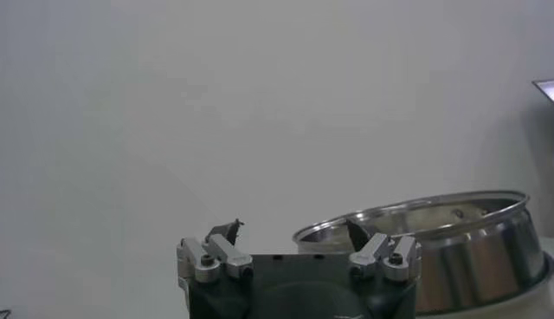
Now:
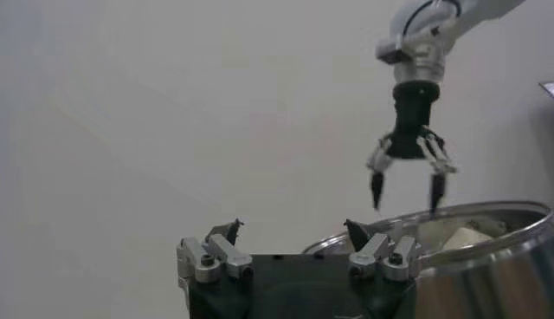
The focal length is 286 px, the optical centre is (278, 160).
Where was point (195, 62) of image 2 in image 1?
[196, 46]
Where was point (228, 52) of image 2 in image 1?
[230, 37]
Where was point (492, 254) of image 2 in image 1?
[468, 233]
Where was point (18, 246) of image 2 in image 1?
[19, 220]
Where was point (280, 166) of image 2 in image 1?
[277, 152]
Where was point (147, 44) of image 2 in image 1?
[149, 26]
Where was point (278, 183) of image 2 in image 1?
[274, 168]
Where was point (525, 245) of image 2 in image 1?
[498, 227]
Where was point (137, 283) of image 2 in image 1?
[134, 259]
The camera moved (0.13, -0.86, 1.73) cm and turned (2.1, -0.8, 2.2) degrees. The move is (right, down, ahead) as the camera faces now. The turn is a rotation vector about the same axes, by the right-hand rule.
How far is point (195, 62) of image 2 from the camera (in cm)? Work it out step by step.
Same point in image 1: (196, 46)
Lens distortion: small
Corrected for the turn = (196, 46) rotated by (-2.1, 0.8, -2.2) degrees = (197, 61)
Shift in x = 197 - 195 = 2 px, too small to triangulate
Depth by eye ≈ 70.7 cm
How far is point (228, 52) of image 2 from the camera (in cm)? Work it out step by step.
Same point in image 1: (230, 37)
Lens distortion: small
Corrected for the turn = (230, 37) rotated by (-2.1, 0.8, -2.2) degrees = (230, 51)
Shift in x = 230 - 228 = 2 px, too small to triangulate
Depth by eye ≈ 72.6 cm
